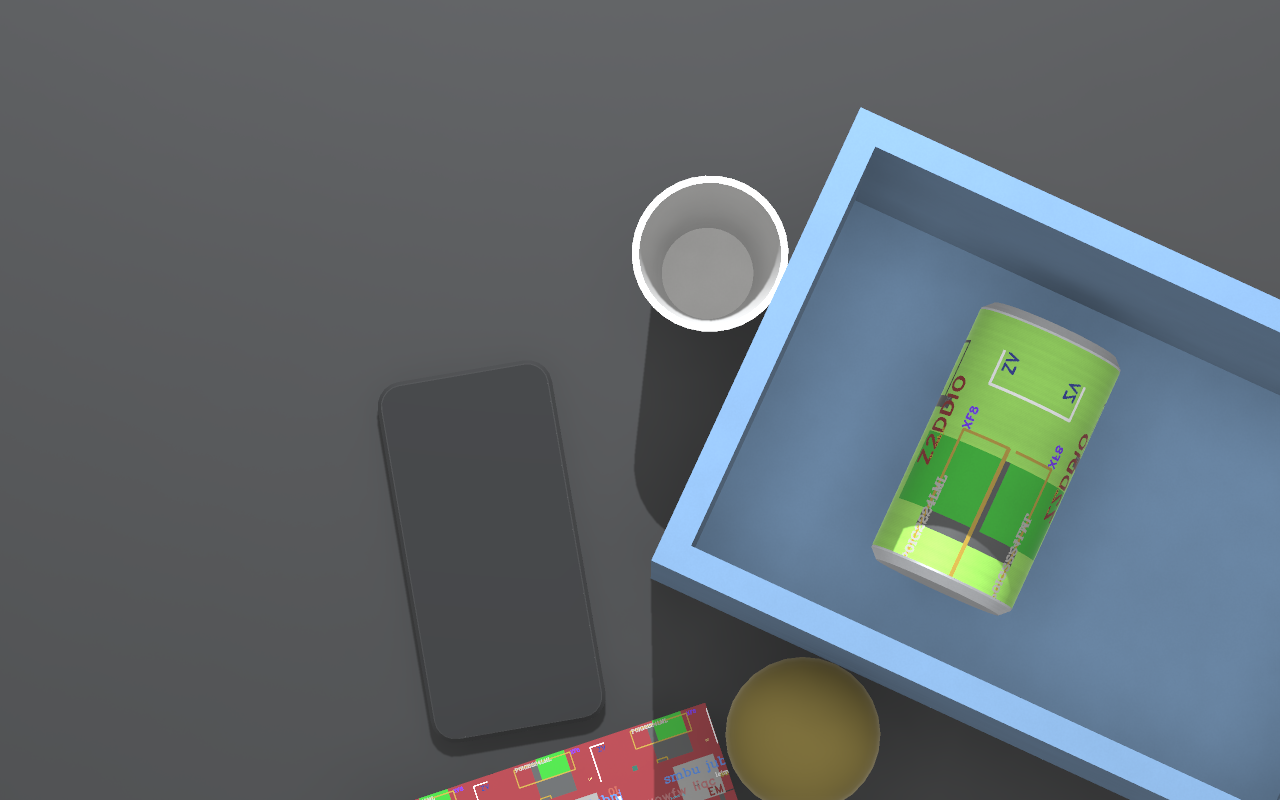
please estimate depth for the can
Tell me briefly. Maybe 2.41 m.
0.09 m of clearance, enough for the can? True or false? true
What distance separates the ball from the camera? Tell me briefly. It's roughly 2.40 m from the lens.
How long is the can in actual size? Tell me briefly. 0.12 m or so.
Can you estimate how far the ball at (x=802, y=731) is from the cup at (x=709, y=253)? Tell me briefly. About 0.22 m.
